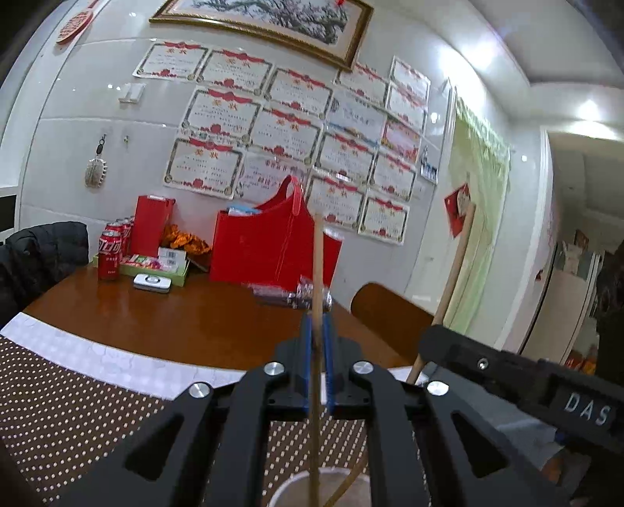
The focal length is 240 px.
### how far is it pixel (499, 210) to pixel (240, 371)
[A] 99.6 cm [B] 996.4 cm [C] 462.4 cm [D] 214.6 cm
D

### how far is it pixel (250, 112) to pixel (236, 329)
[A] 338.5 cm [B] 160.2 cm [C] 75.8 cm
C

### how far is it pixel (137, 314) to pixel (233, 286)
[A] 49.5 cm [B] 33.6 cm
B

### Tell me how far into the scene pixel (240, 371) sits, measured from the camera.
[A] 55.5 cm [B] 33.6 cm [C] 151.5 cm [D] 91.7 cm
B

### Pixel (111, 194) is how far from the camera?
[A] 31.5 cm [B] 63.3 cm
B

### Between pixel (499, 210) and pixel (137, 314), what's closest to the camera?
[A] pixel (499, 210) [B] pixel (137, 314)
B

